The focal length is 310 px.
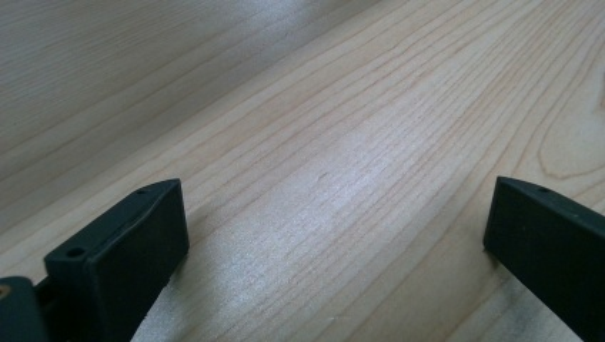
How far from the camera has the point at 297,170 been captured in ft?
0.460

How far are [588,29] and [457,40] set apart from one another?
0.258 ft

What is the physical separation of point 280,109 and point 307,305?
9.2 cm

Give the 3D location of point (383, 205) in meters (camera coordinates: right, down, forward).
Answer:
(0.034, 0.015, 0.132)

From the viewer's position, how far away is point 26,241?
0.415 ft

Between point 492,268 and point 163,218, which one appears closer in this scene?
point 163,218

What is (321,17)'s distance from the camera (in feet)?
0.620

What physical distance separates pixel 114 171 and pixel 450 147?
0.512 ft

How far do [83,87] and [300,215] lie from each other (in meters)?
0.141

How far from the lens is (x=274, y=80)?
0.542 ft

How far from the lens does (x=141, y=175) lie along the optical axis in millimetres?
140

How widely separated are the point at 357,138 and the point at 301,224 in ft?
0.162

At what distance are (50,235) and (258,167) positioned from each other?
0.090m

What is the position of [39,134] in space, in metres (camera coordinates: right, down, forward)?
(-0.132, -0.018, 0.154)

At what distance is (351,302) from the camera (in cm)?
11.5

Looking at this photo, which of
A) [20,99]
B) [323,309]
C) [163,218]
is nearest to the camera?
[163,218]

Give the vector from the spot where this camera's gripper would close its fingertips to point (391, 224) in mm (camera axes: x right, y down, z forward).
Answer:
(27, 15, 15)

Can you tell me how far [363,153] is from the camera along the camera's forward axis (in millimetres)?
144

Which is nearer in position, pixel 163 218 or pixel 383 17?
pixel 163 218

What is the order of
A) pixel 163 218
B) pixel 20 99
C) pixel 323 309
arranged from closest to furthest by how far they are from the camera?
pixel 163 218 < pixel 323 309 < pixel 20 99

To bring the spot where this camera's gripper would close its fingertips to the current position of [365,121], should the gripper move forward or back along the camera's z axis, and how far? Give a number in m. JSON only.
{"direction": "forward", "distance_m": 0.038}

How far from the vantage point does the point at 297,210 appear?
0.131m

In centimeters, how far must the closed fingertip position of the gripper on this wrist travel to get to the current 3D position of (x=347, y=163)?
3.2

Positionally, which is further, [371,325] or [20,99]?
[20,99]

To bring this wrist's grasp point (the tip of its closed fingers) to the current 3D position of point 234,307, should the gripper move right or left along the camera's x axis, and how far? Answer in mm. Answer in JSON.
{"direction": "left", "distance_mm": 35}

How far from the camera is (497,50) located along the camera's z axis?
17.3 centimetres

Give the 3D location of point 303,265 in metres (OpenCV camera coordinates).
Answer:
(0.000, 0.037, 0.121)
